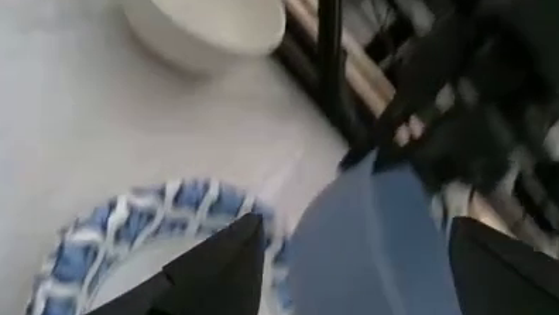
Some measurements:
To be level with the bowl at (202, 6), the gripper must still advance 0.399 m.
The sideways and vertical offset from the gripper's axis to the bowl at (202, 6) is 0.125 m left and 0.036 m up.
